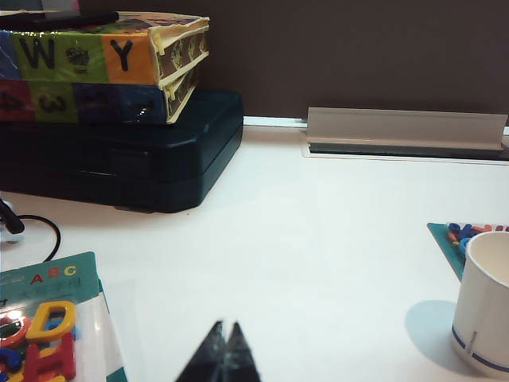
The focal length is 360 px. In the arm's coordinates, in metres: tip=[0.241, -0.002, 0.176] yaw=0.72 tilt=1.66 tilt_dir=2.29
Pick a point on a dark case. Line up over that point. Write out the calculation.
Dark case: at (128, 163)
Where the gripper would land: below the image
Error right in the image ≈ -0.145 m
Error up in the image ≈ 0.315 m
Image right, in the arm's axes = (cos(yaw), sin(yaw)) = (cos(0.72), sin(0.72)) = (0.752, 0.659)
Image up, in the arm's axes = (-sin(yaw), cos(yaw)) = (-0.659, 0.752)
Move = error right × image right + error up × image up = -0.145 × (0.752, 0.659) + 0.315 × (-0.659, 0.752) = (-0.317, 0.141) m
New position = tip + move = (0.241, -0.002) + (-0.317, 0.141) = (-0.076, 0.139) m
Length of the move = √((-0.317)² + 0.141²) = 0.347 m
Already lined up (within 0.02 m)? 0.347 ≥ 0.02, so no
